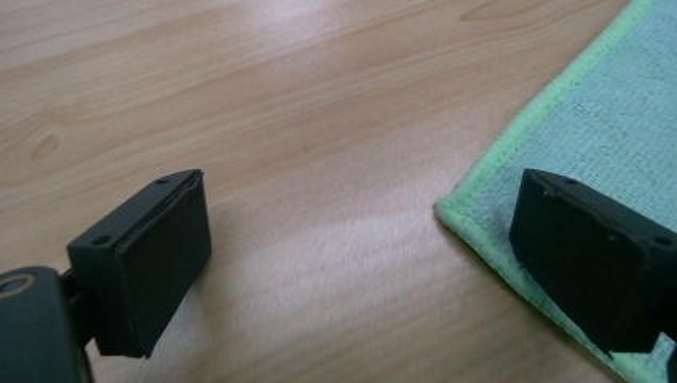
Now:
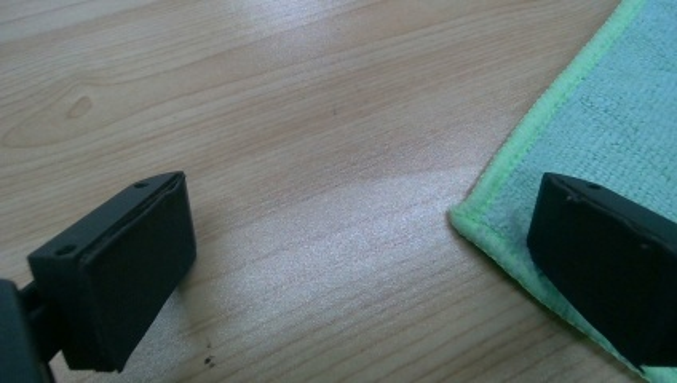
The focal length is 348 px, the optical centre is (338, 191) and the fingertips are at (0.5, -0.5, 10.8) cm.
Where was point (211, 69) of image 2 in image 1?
[182, 104]
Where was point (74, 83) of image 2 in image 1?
[41, 121]
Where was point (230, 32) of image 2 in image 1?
[204, 66]
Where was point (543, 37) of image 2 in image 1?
[522, 67]
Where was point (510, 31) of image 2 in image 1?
[487, 61]
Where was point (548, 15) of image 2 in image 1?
[526, 44]
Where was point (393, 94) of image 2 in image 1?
[367, 129]
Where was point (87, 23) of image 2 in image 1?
[58, 58]
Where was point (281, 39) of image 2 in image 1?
[252, 73]
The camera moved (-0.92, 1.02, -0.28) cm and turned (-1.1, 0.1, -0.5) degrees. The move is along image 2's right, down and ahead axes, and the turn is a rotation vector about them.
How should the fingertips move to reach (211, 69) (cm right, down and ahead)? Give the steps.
Same point in image 1: (182, 104)
Lens distortion: small
Corrected for the turn = (182, 104) rotated by (1.1, -0.1, 0.5) degrees = (181, 95)
Shift in x = 181 - 211 = -30 px
Pixels from centre = 181 - 338 = -157 px
Depth = (focal length * move right - pixels from centre * move ahead) / shift = (348 * (-0.92) - (-157) * (-0.28)) / (-30) = (-320.16 - 43.96) / (-30) = -364.12 / (-30) = 12.1 cm
Right of the camera = (x - centre x) * depth / focal length = (211 - 338) * 12.1 / 348 = -4.4 cm
Down from the camera = (y - centre y) * depth / focal length = (69 - 191) * 12.1 / 348 = -4.2 cm
From the fingertips = (right, down, depth) - fingertips = (-4.4, -4.2, 12.1) - (0.5, -0.5, 10.8) = (-4.9, -3.7, 1.3) cm
If I closed now, would that point be between the fingertips? no
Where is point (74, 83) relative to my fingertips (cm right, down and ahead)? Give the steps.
Same point in image 1: (41, 121)
Lens distortion: small
Corrected for the turn = (41, 121) rotated by (1.1, -0.1, 0.5) degrees = (39, 111)
Shift in x = 39 - 74 = -35 px
Pixels from centre = 39 - 338 = -299 px
Depth = (focal length * move right - pixels from centre * move ahead) / shift = (348 * (-0.92) - (-299) * (-0.28)) / (-35) = (-320.16 - 83.72) / (-35) = -403.88 / (-35) = 11.5 cm
Right of the camera: about -8.9 cm
Down from the camera: about -3.6 cm
From the fingertips = (right, down, depth) - fingertips = (-8.9, -3.6, 11.5) - (0.5, -0.5, 10.8) = (-9.4, -3.1, 0.7) cm
If I closed now, would that point be between the fingertips? no
